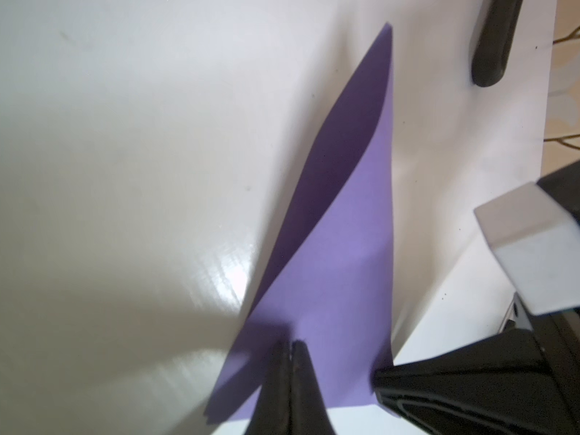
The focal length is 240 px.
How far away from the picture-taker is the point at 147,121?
0.197 feet

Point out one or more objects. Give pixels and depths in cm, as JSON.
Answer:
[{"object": "purple paper", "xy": [349, 245], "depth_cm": 10.1}]

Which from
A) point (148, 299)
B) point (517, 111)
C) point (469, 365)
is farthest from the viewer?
point (517, 111)

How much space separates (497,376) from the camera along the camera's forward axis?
0.116 metres

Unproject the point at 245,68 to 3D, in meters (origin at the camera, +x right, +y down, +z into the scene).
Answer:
(-0.013, -0.042, 0.072)

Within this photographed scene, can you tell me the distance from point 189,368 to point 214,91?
7.9 centimetres

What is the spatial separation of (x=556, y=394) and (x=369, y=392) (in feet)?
0.267

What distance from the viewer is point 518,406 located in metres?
0.106

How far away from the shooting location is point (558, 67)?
1.267ft

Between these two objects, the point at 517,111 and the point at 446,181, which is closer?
the point at 446,181

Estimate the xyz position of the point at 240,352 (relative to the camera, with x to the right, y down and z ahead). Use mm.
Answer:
(-18, 45, 87)

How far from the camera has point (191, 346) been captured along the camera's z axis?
7.7 centimetres

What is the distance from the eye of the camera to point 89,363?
0.201 feet

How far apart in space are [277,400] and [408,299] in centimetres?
12.7

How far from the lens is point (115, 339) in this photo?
2.52 inches

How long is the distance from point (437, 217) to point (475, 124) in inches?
3.35

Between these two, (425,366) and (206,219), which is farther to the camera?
(425,366)

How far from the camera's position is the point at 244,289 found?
0.086 m
